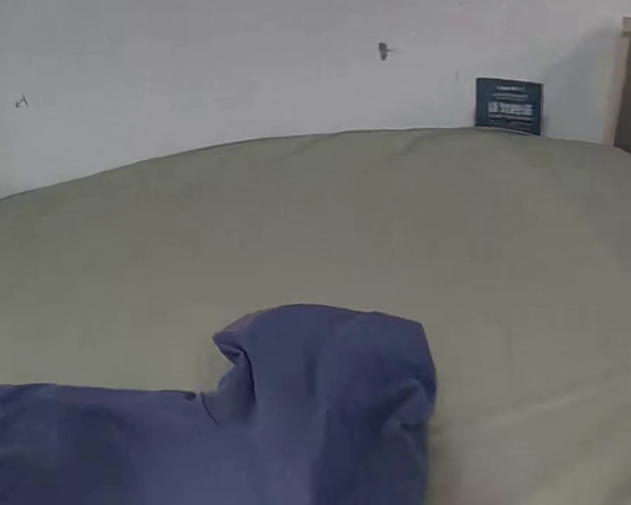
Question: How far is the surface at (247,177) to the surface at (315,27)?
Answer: 424 mm

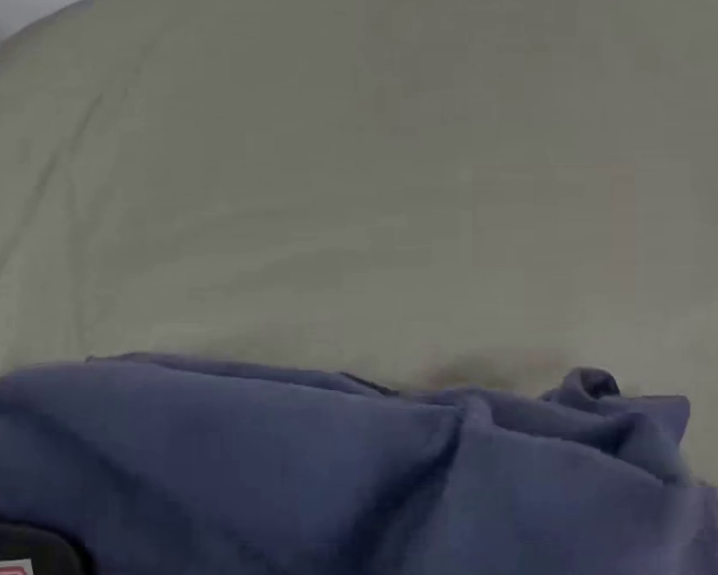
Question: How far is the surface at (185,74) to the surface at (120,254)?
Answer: 205 mm

